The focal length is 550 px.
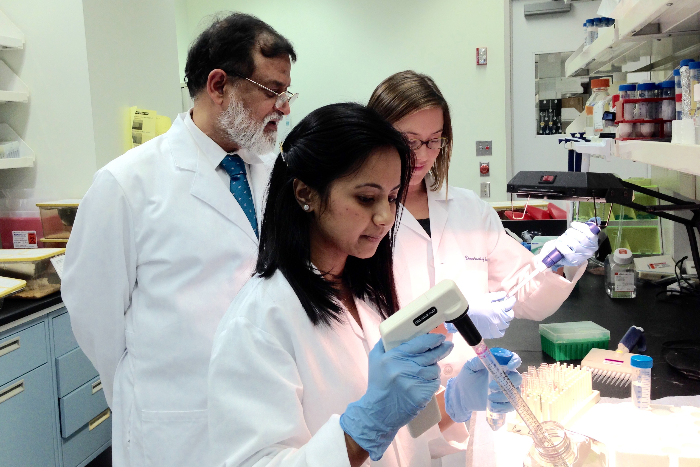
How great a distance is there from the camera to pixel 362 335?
1.12m

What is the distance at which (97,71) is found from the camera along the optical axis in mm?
2951

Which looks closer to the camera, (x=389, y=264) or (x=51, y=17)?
(x=389, y=264)

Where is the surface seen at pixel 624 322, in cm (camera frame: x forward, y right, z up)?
(201, 100, -32)

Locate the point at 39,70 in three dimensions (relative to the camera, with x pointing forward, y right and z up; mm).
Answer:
(2947, -1667, 875)

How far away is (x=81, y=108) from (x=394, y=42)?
2672 mm

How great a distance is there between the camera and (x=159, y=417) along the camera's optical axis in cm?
152

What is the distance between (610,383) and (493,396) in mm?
530

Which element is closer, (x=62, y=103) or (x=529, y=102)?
(x=62, y=103)

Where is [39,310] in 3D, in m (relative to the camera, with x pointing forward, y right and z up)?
(2.43, -1.38, -0.34)

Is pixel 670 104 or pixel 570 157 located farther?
pixel 570 157

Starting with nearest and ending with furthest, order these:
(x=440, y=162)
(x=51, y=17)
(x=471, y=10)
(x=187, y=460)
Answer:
(x=187, y=460) < (x=440, y=162) < (x=51, y=17) < (x=471, y=10)

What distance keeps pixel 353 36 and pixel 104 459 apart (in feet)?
11.9

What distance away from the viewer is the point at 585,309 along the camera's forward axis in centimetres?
220

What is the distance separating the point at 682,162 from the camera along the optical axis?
1.16 m

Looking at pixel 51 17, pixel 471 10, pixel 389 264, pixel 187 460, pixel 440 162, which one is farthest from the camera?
pixel 471 10

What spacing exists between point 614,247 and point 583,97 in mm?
1887

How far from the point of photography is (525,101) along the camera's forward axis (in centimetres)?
450

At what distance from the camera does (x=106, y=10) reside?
303 cm

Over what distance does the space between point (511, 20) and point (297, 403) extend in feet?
14.0

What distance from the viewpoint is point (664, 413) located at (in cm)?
130

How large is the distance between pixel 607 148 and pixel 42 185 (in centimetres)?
285

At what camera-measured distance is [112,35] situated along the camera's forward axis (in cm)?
307
